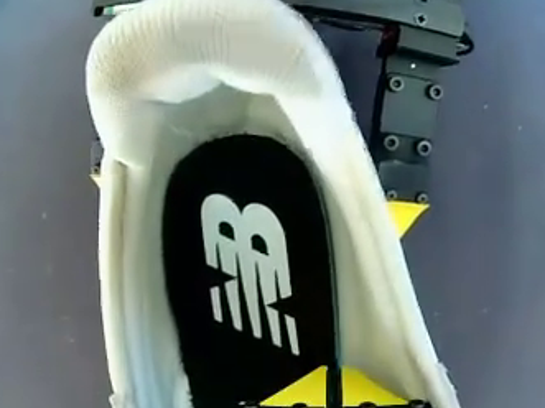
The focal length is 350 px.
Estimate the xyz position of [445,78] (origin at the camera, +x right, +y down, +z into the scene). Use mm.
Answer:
(96, -75, 174)

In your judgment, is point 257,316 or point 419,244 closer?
point 257,316

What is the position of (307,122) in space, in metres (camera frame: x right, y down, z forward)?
(0.007, -0.017, 0.072)

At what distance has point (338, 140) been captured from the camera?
0.233 ft

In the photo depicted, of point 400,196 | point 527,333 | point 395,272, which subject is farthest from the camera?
point 527,333

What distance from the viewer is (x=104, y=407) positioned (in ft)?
0.48

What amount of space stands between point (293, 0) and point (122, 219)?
0.252 ft

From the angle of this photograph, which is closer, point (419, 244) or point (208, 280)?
point (208, 280)

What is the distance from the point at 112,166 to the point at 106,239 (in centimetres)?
1.8

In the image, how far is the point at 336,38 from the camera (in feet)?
0.58

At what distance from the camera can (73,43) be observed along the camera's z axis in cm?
18.1

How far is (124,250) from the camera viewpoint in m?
0.08

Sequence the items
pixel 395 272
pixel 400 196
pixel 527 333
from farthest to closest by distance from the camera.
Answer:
pixel 527 333 → pixel 400 196 → pixel 395 272

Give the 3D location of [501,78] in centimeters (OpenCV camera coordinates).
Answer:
(13.9, -8.4, 17.5)

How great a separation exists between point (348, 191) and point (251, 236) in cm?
5.0

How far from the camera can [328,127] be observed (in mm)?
71

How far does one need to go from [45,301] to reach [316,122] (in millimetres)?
174

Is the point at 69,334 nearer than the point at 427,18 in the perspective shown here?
No

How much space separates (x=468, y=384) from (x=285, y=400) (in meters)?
0.12

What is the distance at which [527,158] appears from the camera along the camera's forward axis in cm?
16.7

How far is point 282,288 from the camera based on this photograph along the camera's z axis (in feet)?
0.37

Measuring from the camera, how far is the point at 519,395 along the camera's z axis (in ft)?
0.47

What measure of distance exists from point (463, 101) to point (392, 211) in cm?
11.1
